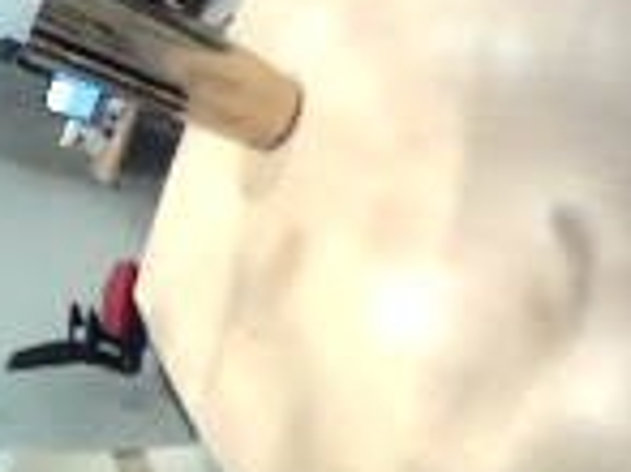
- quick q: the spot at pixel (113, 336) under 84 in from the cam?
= yes
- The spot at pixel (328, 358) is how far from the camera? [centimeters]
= 26
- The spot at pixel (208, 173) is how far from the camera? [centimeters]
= 51
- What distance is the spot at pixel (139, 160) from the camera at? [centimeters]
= 280
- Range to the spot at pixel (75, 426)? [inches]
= 58
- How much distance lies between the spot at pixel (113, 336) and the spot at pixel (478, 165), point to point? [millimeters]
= 1763
